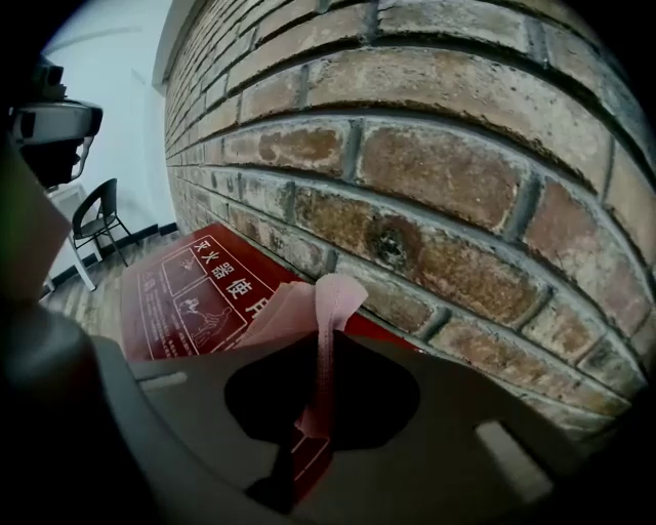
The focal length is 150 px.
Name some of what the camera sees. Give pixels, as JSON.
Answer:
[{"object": "cloth", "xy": [326, 308]}]

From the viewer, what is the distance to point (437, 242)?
94 mm

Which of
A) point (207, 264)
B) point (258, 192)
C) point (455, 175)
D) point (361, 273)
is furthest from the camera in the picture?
point (258, 192)

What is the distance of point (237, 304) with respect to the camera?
12.7cm

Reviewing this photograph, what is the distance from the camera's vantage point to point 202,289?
0.438 ft

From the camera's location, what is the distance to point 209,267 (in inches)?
6.28

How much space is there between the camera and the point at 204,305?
4.74 inches

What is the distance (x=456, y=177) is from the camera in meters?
0.07

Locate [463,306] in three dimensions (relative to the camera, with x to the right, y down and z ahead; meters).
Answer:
(0.105, 0.038, 0.095)

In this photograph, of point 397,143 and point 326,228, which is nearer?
point 397,143

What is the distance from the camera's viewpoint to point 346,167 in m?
0.11

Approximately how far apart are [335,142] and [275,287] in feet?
0.46

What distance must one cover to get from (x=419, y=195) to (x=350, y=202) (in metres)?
0.05

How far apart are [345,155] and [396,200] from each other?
0.05m

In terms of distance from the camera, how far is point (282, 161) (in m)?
0.14

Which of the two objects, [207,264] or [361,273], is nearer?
[361,273]

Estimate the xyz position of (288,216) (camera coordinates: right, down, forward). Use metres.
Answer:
(-0.046, -0.047, 0.170)

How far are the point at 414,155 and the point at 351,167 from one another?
47mm
